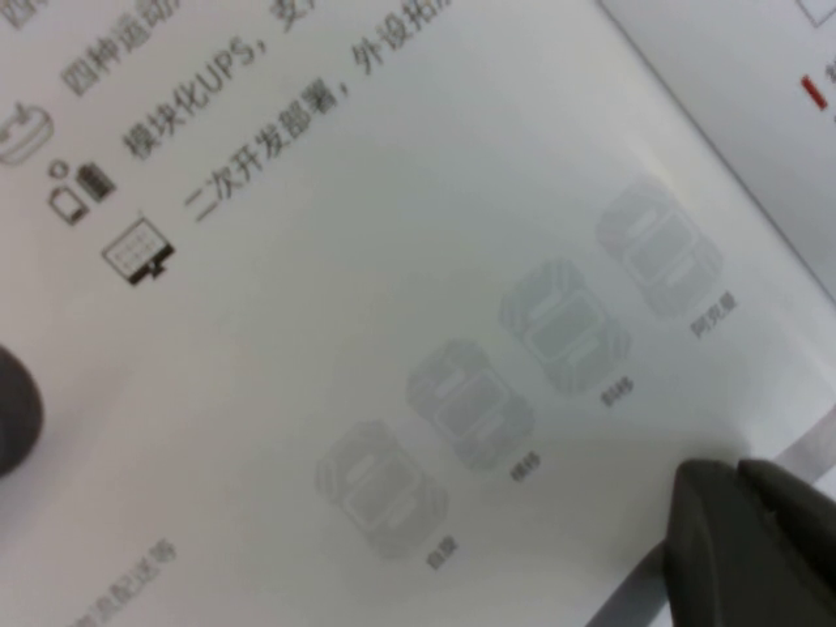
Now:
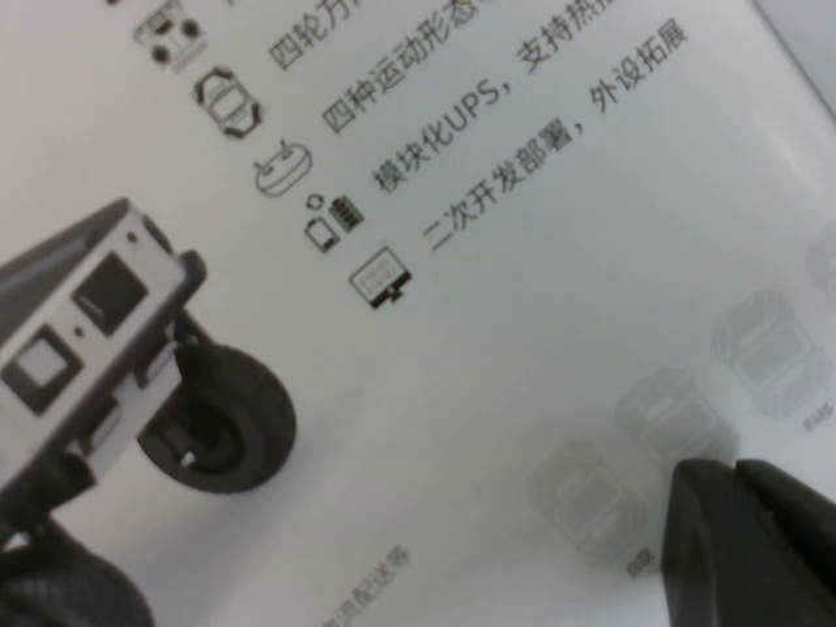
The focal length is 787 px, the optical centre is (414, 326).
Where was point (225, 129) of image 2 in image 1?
out of view
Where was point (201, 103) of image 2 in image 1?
out of view
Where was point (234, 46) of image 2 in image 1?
out of view
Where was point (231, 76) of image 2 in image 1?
out of view
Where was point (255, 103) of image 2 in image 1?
out of view
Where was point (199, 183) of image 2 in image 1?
out of view
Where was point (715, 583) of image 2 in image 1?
on the gripper
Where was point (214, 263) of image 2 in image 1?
out of view
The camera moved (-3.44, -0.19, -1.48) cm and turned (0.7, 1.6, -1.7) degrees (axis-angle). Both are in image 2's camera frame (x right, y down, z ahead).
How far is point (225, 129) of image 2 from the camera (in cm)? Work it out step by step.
In image 1: out of view, so can't triangulate
Estimated depth ≈ 11.0 cm
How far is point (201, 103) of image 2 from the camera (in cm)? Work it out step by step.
In image 1: out of view, so can't triangulate
Estimated depth ≈ 10.9 cm
